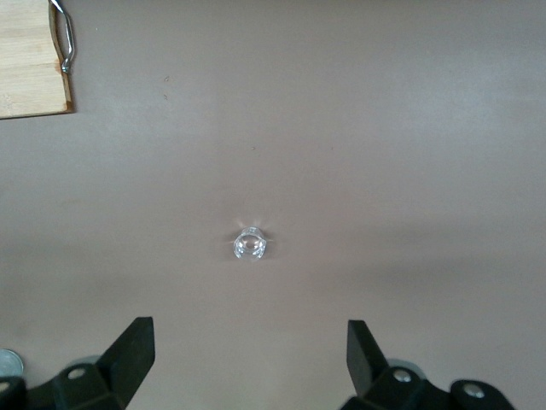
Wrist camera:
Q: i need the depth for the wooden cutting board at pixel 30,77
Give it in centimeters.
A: 52.3
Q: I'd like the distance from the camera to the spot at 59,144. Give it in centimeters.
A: 55.5
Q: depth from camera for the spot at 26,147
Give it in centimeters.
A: 55.5
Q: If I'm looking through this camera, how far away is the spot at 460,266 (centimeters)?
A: 58.3
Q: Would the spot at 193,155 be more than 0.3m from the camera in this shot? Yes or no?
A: Yes.
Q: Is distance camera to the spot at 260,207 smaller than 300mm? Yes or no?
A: No.
